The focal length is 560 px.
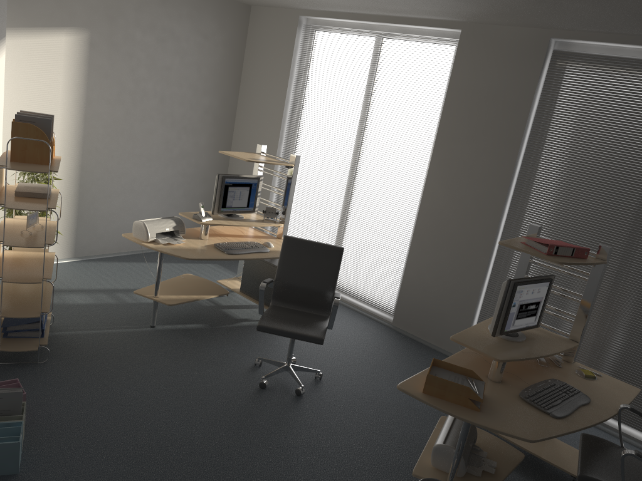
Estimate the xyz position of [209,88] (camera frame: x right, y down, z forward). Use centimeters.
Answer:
(-130, -178, 652)

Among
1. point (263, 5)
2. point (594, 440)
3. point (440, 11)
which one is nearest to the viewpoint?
point (594, 440)

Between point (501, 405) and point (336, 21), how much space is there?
449 centimetres

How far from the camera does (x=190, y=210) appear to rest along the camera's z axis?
6858mm

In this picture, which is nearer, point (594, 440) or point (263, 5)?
point (594, 440)

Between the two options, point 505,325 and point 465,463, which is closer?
point 465,463

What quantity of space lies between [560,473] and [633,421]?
106 cm

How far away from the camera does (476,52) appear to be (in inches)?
193

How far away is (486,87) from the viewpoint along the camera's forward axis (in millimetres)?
4864

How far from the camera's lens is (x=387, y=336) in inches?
215

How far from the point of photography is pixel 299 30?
623 centimetres

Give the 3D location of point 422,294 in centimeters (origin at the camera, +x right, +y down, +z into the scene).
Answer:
(99, 53, 545)

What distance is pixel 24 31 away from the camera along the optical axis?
4.86 m

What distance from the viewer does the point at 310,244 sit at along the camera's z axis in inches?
171

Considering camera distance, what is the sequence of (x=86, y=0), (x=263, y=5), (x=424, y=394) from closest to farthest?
(x=424, y=394) → (x=86, y=0) → (x=263, y=5)

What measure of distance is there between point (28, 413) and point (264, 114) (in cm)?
427

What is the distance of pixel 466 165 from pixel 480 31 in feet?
3.82

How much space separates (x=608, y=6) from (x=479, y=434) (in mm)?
2776

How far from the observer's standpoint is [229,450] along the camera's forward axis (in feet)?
11.1

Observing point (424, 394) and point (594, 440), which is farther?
point (594, 440)

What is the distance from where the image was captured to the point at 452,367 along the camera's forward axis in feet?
10.3

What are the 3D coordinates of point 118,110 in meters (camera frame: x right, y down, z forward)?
(-2.10, -1.34, 5.75)

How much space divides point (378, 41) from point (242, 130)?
2067mm
